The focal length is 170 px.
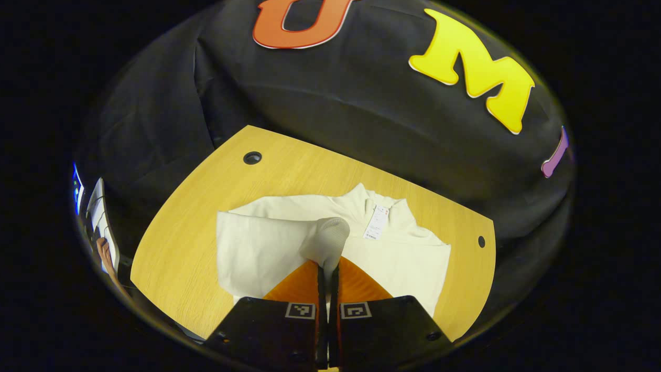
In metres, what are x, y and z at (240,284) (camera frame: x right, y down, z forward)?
(-0.149, 0.182, 0.201)

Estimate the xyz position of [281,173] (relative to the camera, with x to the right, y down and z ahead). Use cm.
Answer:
(-13.2, -3.8, 43.9)

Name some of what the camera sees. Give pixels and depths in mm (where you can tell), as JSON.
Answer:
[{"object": "cream garment", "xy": [405, 258], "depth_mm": 321}, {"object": "sleeve", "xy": [329, 242]}]

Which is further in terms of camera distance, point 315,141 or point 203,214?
point 315,141

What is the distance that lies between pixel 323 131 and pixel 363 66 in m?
0.238

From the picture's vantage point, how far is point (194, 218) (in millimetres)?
297

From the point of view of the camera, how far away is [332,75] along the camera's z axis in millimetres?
318

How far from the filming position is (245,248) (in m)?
0.234

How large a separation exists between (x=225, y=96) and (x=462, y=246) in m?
0.998

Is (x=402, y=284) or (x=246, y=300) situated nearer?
(x=246, y=300)

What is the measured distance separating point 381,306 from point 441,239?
45.8 centimetres

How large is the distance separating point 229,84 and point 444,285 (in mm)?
952

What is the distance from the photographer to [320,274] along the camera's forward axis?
107 millimetres

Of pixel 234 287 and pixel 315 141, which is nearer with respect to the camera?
pixel 234 287

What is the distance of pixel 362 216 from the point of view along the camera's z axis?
15.07 inches

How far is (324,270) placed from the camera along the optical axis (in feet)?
0.382

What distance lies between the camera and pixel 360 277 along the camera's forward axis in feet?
0.331

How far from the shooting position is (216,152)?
0.445 metres
